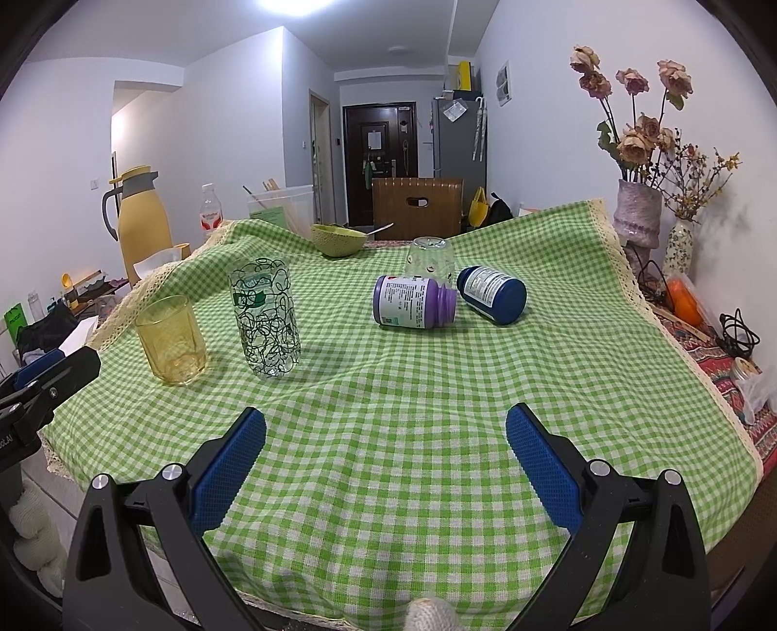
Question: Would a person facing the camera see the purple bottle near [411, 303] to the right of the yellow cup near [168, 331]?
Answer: No

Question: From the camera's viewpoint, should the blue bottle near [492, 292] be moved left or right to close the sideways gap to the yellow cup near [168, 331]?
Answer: Left

